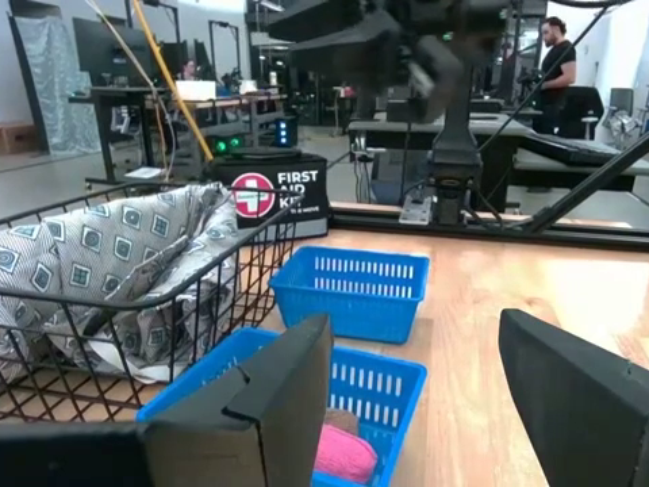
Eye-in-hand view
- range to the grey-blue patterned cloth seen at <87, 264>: 34.7 cm.
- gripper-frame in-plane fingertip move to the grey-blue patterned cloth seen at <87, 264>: Left 24.2 cm and down 7.5 cm.
